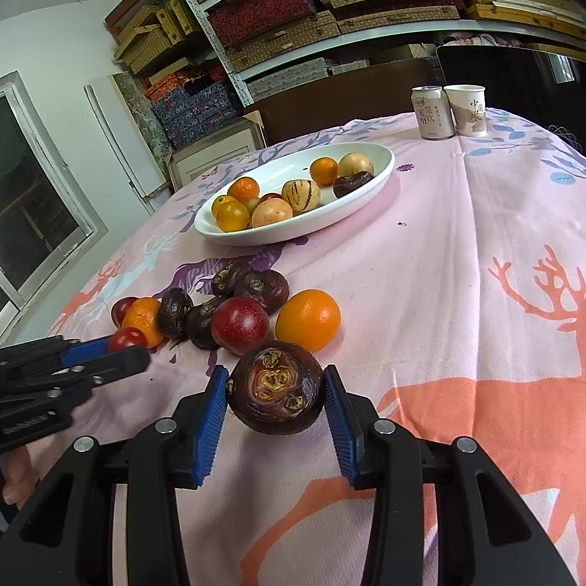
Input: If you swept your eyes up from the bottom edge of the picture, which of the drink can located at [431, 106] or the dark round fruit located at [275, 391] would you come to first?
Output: the dark round fruit
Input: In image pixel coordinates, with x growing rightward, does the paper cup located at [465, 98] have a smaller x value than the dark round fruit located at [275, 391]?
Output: no
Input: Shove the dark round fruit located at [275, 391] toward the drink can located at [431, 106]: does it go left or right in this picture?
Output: right
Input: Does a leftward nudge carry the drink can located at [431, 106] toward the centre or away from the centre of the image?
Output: toward the centre
